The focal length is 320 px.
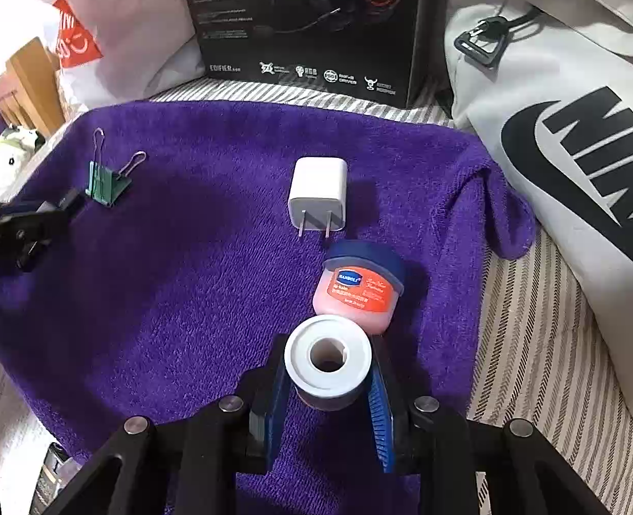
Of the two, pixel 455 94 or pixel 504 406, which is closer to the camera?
pixel 504 406

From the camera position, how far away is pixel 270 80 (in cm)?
25.7

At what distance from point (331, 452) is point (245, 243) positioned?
0.109 metres

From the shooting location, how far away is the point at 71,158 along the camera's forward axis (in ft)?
0.692

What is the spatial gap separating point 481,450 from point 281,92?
284 millimetres

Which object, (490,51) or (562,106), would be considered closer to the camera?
(562,106)

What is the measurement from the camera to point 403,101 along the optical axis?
0.221m

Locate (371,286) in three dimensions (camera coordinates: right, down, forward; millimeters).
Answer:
(22, 12, 122)

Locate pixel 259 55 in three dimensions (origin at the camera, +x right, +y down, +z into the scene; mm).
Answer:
(-52, -180, 236)

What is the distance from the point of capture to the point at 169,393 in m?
0.123

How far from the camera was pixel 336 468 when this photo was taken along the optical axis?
0.338 feet

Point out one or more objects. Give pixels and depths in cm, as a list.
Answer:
- stiff white tape spool [326,360]: 10.5 cm

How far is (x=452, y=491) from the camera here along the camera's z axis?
44 millimetres

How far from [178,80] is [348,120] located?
0.762ft

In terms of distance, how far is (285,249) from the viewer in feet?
0.516

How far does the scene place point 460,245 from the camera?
0.392 ft

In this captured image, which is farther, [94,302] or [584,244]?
[94,302]

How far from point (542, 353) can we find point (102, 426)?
22.4 cm
